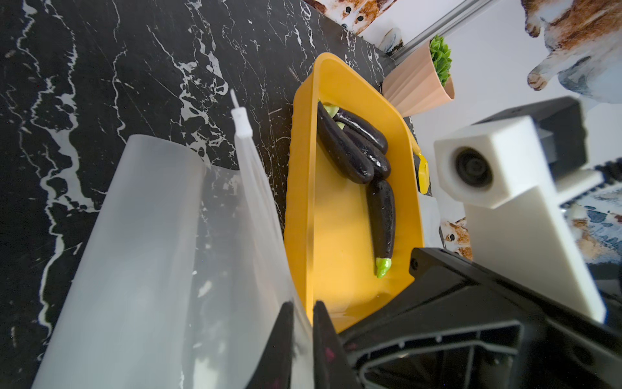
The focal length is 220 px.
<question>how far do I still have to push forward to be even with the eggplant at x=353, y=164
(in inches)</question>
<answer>roughly 10.0in</answer>
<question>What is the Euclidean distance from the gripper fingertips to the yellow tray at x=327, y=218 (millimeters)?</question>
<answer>roughly 228mm</answer>
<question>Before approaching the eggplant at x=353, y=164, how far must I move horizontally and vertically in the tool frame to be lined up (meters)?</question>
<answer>right 0.076m; down 0.031m</answer>
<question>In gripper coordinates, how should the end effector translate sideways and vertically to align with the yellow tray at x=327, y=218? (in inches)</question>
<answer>right 1.3in; down 3.6in</answer>
